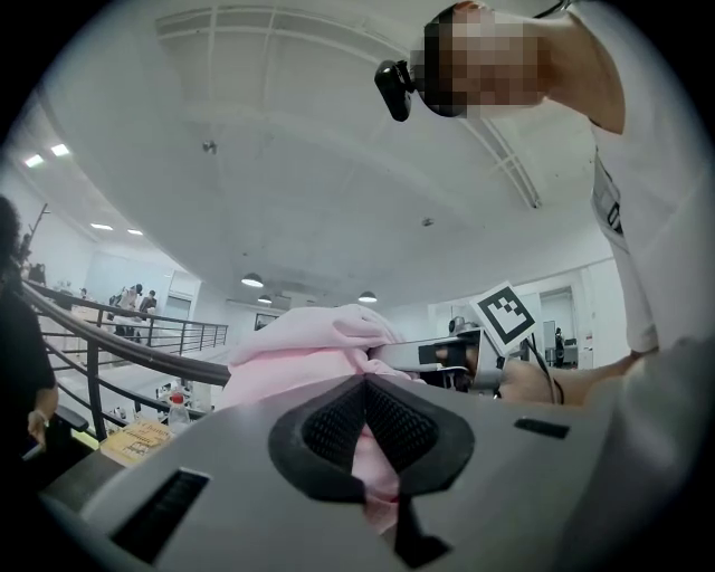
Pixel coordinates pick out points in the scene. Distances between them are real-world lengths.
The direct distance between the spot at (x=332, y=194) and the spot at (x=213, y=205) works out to 254.1 cm.
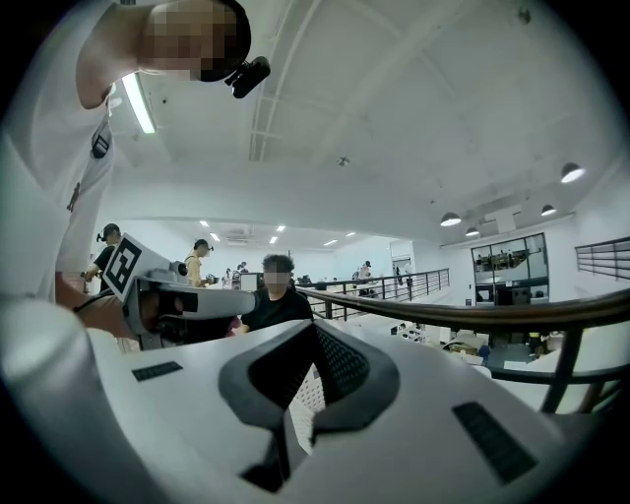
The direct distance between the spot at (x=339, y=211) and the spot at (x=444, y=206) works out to 386.1 cm.
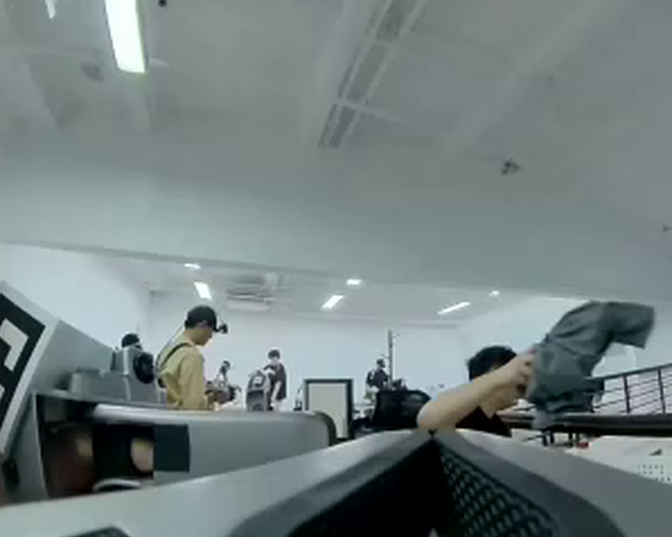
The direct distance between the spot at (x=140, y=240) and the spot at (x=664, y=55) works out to 465.0 cm.
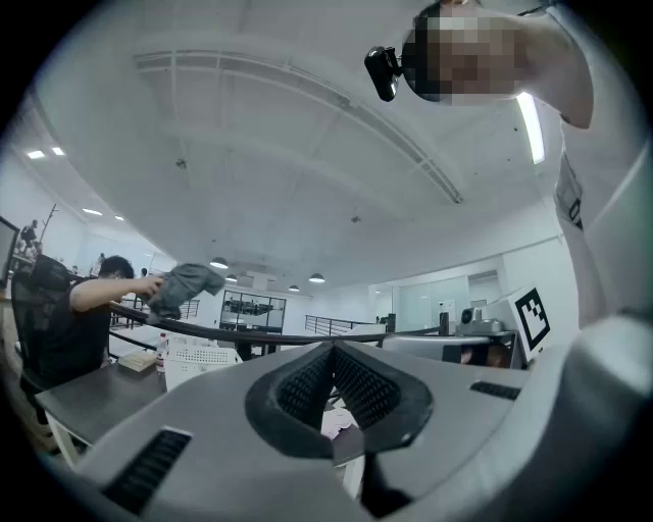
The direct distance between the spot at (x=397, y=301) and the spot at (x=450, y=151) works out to 477.7 cm.
